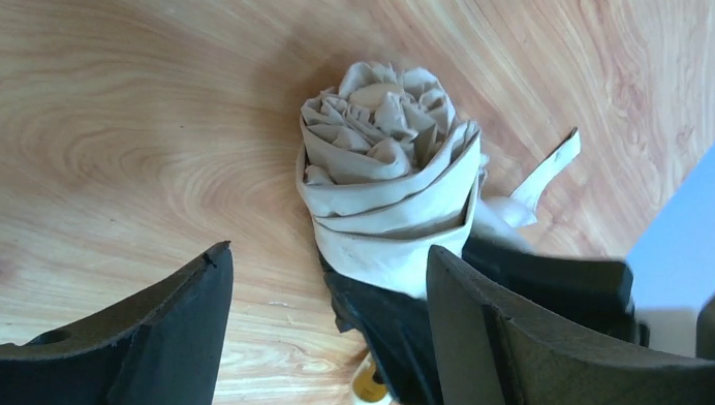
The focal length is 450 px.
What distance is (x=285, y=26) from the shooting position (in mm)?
161

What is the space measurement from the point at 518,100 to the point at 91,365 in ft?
0.912

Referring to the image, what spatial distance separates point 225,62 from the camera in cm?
15.3

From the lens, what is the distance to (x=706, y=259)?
69.7 centimetres

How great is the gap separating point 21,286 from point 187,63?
9.5cm

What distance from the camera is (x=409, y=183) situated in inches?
6.24

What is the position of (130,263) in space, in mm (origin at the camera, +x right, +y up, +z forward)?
(-88, -24, 168)

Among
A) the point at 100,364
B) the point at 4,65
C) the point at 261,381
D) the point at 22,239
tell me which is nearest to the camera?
the point at 100,364

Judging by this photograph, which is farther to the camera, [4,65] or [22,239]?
[22,239]

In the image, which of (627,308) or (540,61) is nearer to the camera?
(627,308)

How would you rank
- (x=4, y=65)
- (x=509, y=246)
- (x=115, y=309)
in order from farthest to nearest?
1. (x=509, y=246)
2. (x=4, y=65)
3. (x=115, y=309)

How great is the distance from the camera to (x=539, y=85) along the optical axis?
0.291 metres

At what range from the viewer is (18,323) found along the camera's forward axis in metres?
0.151

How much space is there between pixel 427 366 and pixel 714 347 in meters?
0.110

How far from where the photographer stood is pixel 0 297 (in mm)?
142

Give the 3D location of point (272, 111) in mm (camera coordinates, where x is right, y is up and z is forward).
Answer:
(-34, 36, 175)

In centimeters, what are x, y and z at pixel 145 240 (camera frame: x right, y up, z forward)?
(-8.2, -1.4, 16.7)

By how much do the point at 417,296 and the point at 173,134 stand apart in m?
0.119

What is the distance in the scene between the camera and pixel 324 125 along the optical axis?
0.529ft

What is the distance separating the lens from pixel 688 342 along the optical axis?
0.190 m

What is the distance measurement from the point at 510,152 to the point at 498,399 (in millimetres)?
249

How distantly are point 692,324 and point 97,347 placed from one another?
22.4 cm

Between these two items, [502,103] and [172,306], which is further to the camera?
[502,103]
